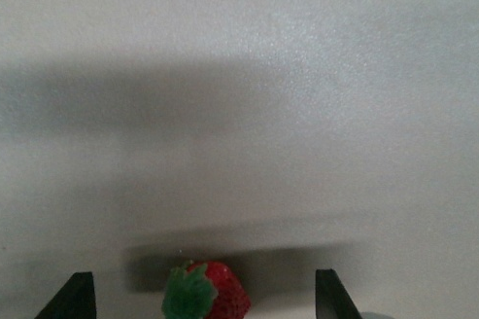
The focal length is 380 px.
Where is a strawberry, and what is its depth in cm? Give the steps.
Position in the image: (205, 304)
Opposite edges: (166, 318), (239, 282)
Apparent size = sqrt((239 - 166)^2 + (318 - 282)^2) = 81 px
Real size: about 3.2 cm
Distance = focal length * real size / apparent size = 380 * 3.2 / 81 = 15.0 cm
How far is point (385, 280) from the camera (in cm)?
16.7
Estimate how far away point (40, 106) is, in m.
0.148
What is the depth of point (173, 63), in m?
0.148
